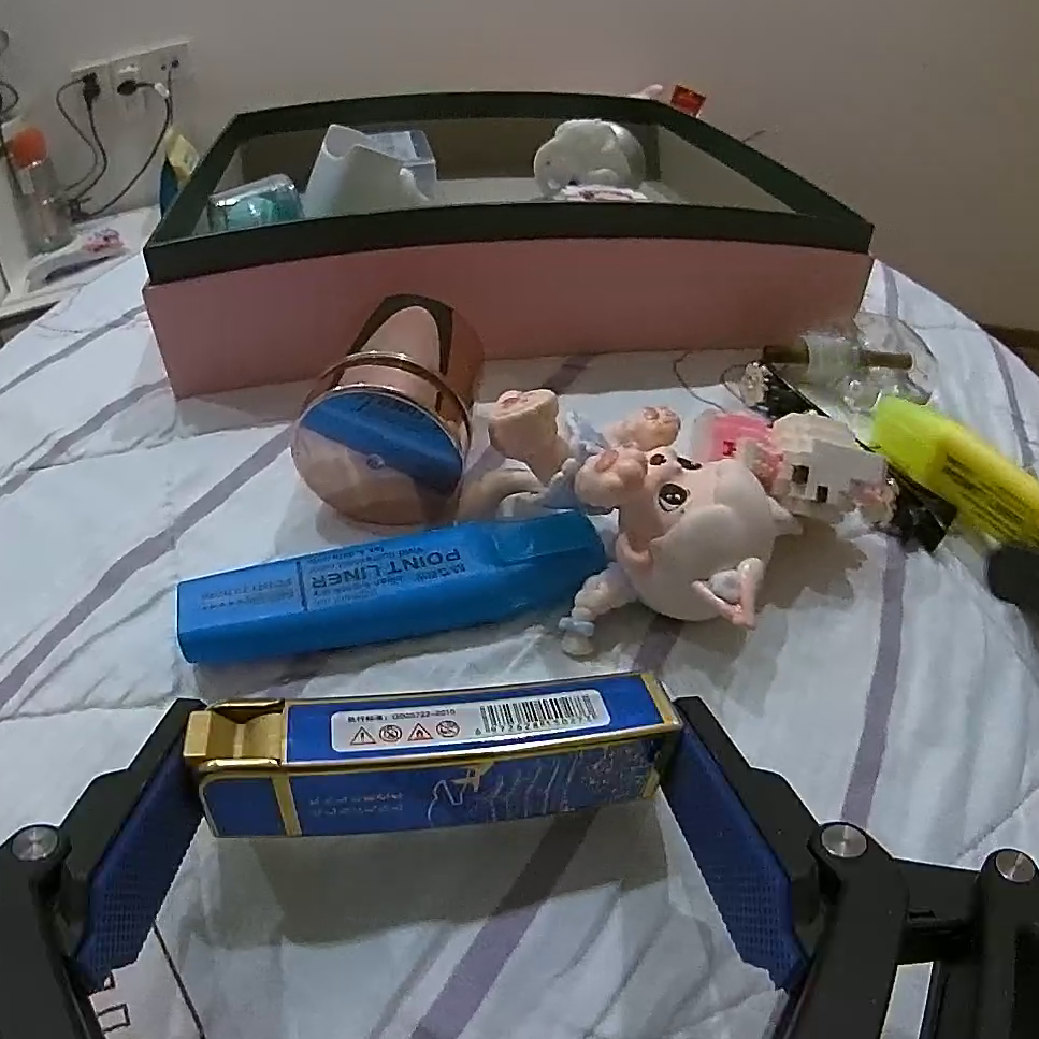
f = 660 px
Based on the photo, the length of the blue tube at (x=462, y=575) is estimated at 99mm.
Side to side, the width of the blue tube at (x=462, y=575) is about 24mm.
